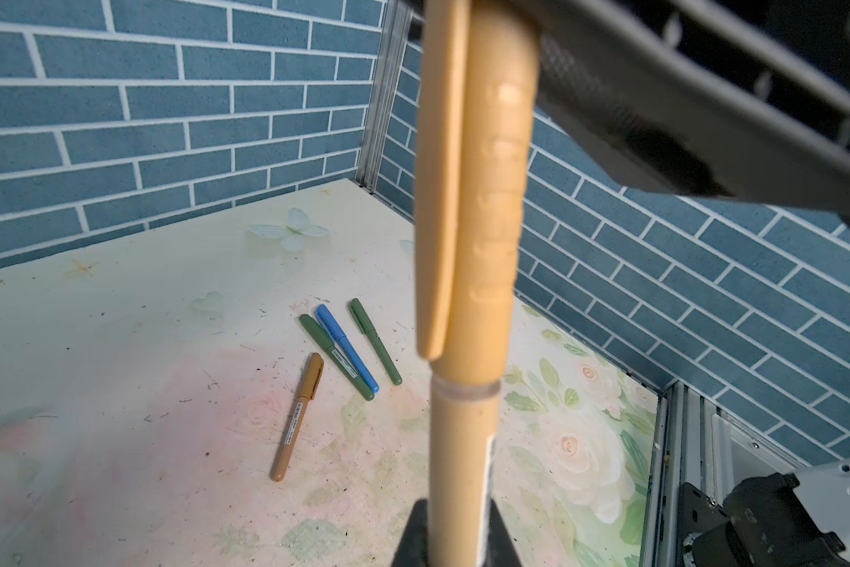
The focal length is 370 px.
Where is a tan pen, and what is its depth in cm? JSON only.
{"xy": [312, 374], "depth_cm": 41.7}
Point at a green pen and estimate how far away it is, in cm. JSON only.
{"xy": [360, 316], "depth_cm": 50.2}
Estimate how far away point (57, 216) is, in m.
0.41
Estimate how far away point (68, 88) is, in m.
0.36
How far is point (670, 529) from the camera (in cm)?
44.6
